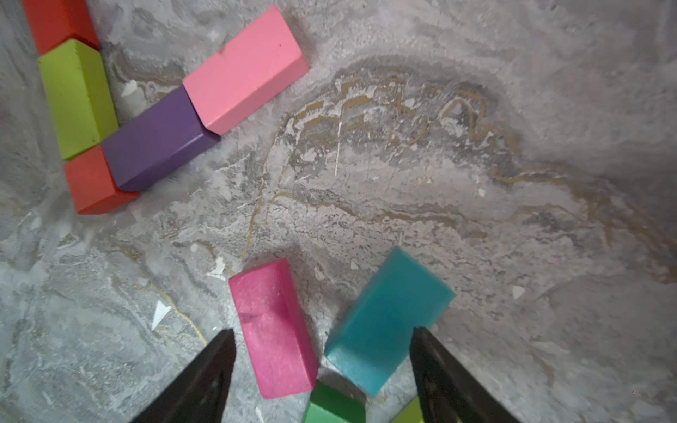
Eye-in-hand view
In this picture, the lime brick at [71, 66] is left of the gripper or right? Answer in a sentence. From the hand's current position, the lime brick at [71, 66] is to the left.
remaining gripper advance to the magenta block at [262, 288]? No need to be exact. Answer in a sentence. Depth-wise, along the approach, the magenta block at [262, 288] lies in front of the fingers by 1 in.
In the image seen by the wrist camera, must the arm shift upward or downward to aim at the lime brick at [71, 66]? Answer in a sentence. As shown by the wrist cam, the gripper reaches the lime brick at [71, 66] in aim by moving up.
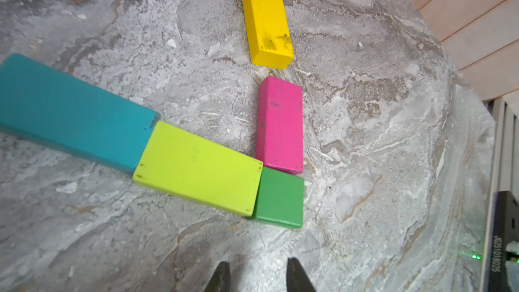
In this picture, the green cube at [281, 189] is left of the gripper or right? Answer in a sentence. From the hand's current position, the green cube at [281, 189] is to the right.
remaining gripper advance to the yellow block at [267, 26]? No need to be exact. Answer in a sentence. Depth-wise, along the approach, the yellow block at [267, 26] lies in front of the fingers by 4 in.
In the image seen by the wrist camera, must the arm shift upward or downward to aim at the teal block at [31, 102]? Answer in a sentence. As shown by the wrist cam, the gripper reaches the teal block at [31, 102] in aim by moving up.
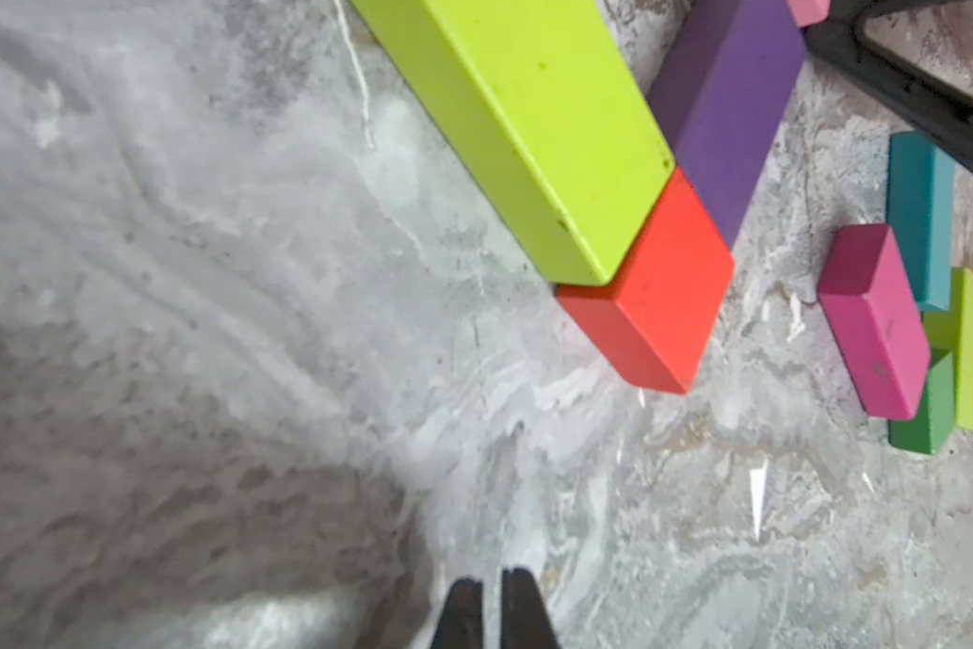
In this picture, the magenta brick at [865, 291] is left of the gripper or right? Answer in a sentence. From the hand's current position, the magenta brick at [865, 291] is to the right.
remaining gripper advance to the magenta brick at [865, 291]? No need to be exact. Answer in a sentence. Depth-wise, along the approach, the magenta brick at [865, 291] lies in front of the fingers by 4 in.
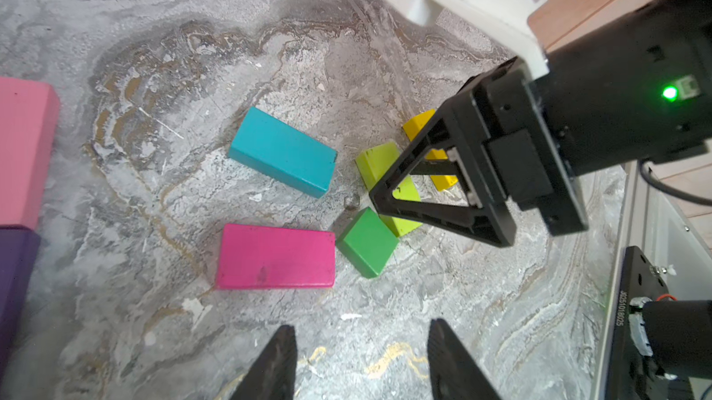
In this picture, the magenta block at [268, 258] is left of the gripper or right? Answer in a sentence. From the hand's current position, the magenta block at [268, 258] is to the left.
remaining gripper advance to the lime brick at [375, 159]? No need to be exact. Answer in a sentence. Depth-wise, along the approach, the lime brick at [375, 159] lies in front of the fingers by 5 in.
